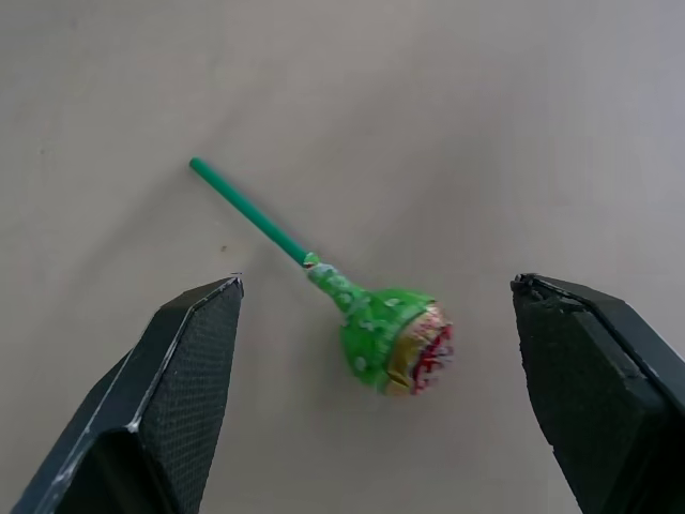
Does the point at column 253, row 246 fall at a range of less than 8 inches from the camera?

yep

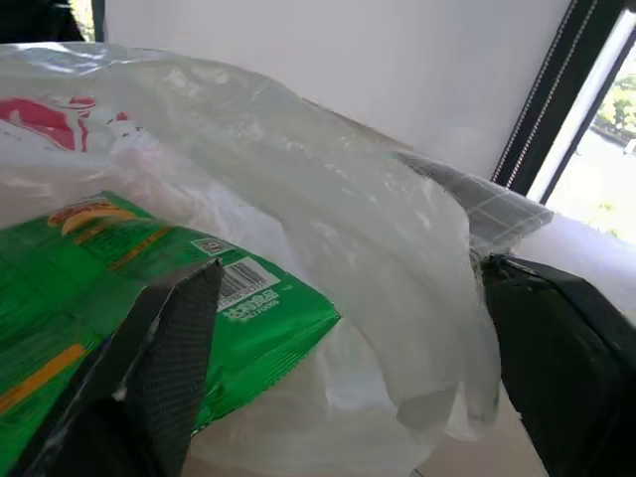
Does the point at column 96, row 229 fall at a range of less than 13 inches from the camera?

yep

